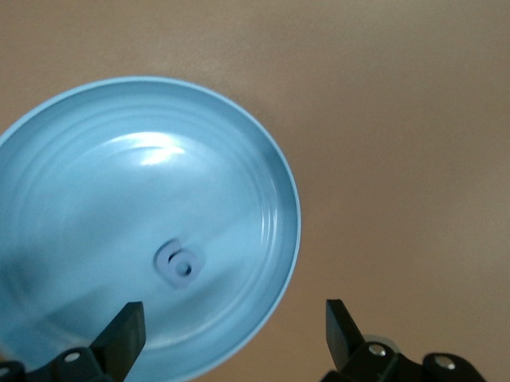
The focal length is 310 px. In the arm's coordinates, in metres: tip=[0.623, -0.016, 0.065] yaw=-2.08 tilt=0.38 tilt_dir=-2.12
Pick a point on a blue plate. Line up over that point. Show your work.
Blue plate: pixel (130, 173)
Where the gripper would land: (207, 264)
Offset right in the picture ≈ -0.047 m
Offset up in the picture ≈ 0.069 m
Picture right, in the arm's axes = (cos(yaw), sin(yaw)) = (cos(-2.08), sin(-2.08)) = (-0.487, -0.873)
Picture up, in the arm's axes = (-sin(yaw), cos(yaw)) = (0.873, -0.487)
Move = offset right × picture right + offset up × picture up = -0.047 × (-0.487, -0.873) + 0.069 × (0.873, -0.487) = (0.083, 0.007) m
New position = tip + move = (0.623, -0.016) + (0.083, 0.007) = (0.706, -0.009) m
Length of the move = √(0.083² + 0.007²) = 0.083 m
Lined up before the move (within 0.02 m)? 0.083 ≥ 0.02, so no
